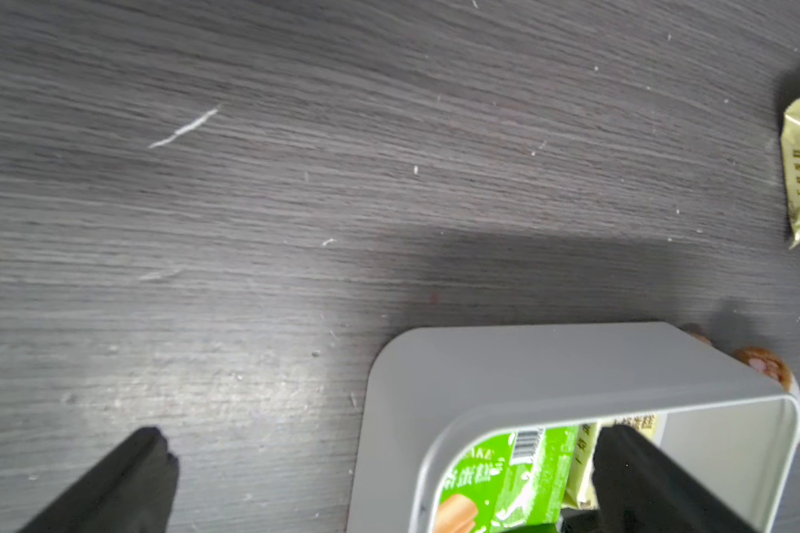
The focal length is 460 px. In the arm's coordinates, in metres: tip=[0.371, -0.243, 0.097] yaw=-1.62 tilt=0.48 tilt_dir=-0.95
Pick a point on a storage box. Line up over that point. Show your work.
Storage box: at (522, 369)
Where the gripper would land: (286, 309)
Gap right in the picture ≈ 0.079 m
Gap up in the picture ≈ -0.021 m
Picture right, in the arm's axes = (cos(yaw), sin(yaw)) = (cos(-1.62), sin(-1.62)) = (-0.049, -0.999)
Picture up, in the arm's axes = (-sin(yaw), cos(yaw)) = (0.999, -0.049)
Move = gap right × picture right + gap up × picture up = 0.079 × (-0.049, -0.999) + (-0.021) × (0.999, -0.049) = (-0.025, -0.078) m
Goal = tip + move = (0.371, -0.243) + (-0.025, -0.078) = (0.346, -0.321) m
Length of the move = √((-0.025)² + (-0.078)²) = 0.082 m
Lined up already (within 0.02 m)? 0.082 ≥ 0.02, so no
